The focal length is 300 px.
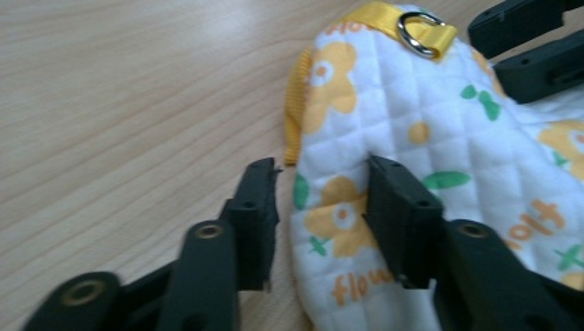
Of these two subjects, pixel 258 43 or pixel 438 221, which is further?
pixel 258 43

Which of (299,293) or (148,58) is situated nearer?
(299,293)

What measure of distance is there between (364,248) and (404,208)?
24mm

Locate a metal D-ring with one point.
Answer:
(419, 32)

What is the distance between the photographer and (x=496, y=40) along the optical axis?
15.9 centimetres

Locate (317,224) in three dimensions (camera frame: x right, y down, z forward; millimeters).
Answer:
(10, 22, 113)

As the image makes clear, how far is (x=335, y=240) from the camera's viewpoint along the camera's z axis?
0.100m

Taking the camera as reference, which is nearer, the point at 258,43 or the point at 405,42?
the point at 405,42

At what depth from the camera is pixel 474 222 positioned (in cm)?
6.9

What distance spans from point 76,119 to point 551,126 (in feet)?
0.656

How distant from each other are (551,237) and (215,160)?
4.98 inches

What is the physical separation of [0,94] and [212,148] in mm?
105

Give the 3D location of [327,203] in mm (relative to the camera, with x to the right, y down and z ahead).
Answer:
(13, 14, 108)

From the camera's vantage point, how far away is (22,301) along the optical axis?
104 mm

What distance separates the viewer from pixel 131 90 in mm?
152

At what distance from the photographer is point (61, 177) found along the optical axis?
0.414 feet

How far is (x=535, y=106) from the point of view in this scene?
12.9 cm

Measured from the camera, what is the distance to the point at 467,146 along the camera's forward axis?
0.099 meters
